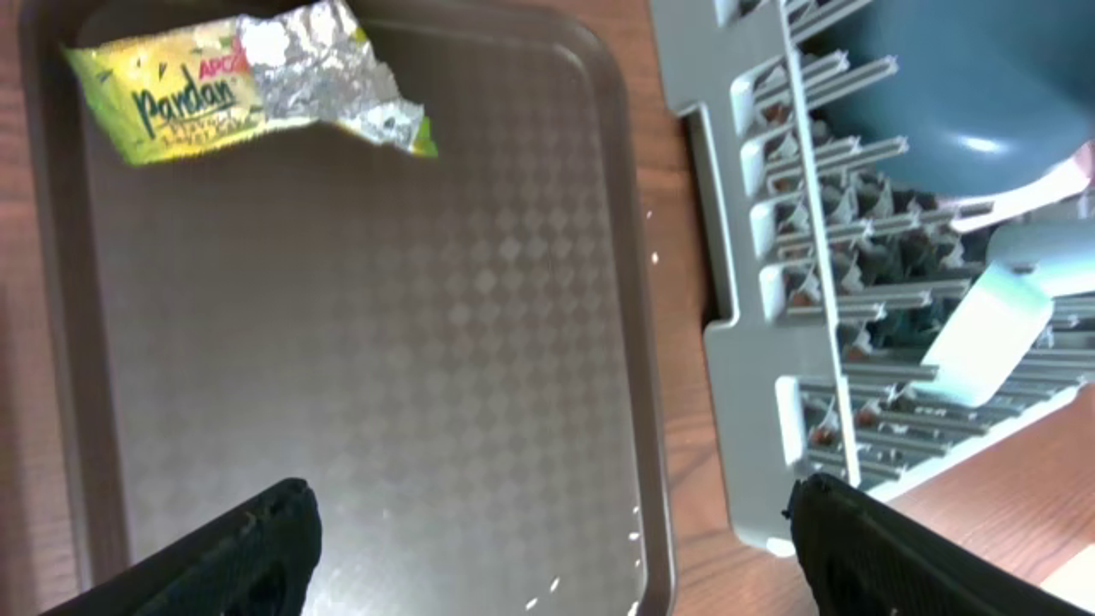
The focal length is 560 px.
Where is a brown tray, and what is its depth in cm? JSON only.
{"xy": [351, 313], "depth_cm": 29.0}
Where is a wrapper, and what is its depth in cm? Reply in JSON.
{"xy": [218, 82], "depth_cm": 26.0}
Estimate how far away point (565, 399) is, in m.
0.345
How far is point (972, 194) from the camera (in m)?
0.410
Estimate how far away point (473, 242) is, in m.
0.323
